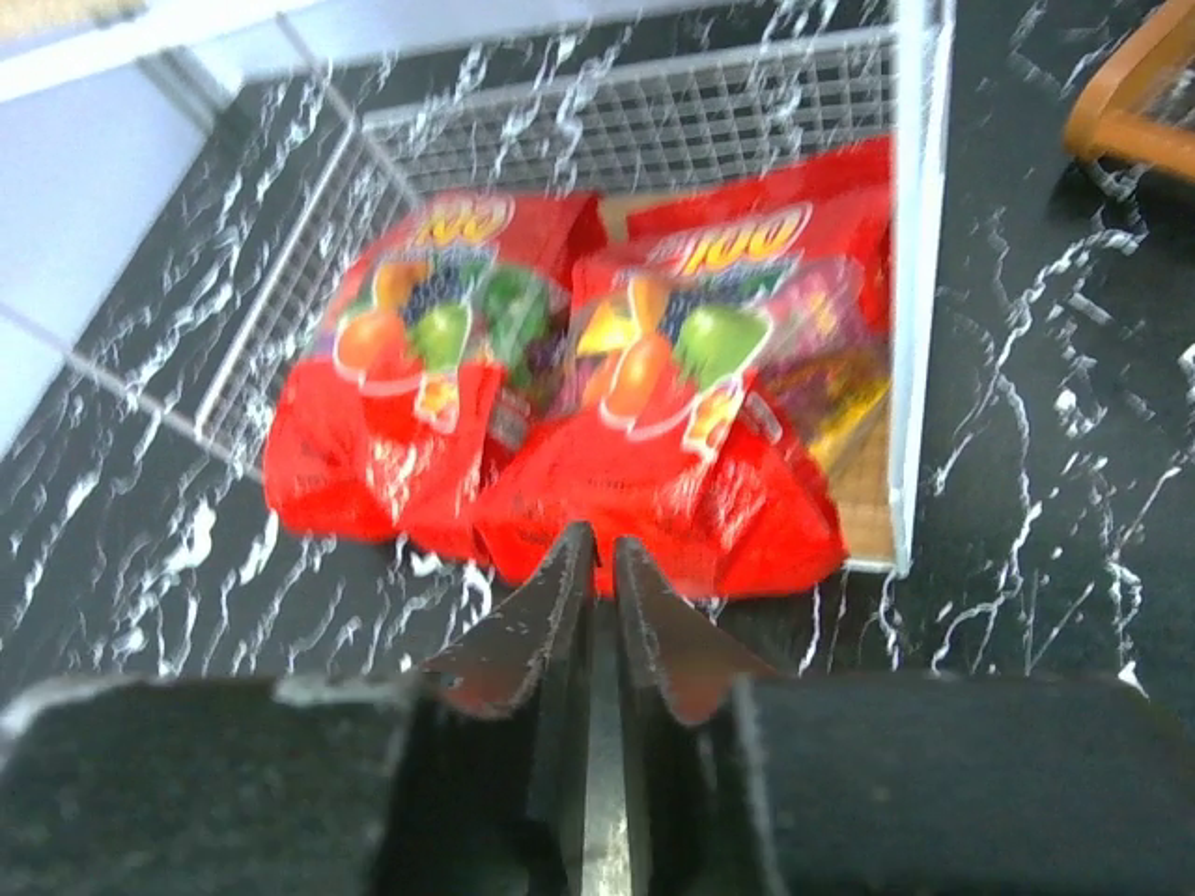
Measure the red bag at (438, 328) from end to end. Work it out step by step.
Actual size ≈ 16.7 cm
Edge pixels: (369, 538), (483, 195)
Size in pixels = √((483 − 369)² + (538 − 195)²) = 361 px
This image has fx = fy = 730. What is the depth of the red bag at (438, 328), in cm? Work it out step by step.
Depth = focal length × actual size / size in pixels = 730 × 16.7 / 361 = 33.8 cm
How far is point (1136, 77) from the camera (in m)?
0.294
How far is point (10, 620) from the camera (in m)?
0.441
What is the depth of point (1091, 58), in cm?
34.8
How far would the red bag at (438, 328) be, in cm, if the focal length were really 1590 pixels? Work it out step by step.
Depth = focal length × actual size / size in pixels = 1590 × 16.7 / 361 = 73.6 cm
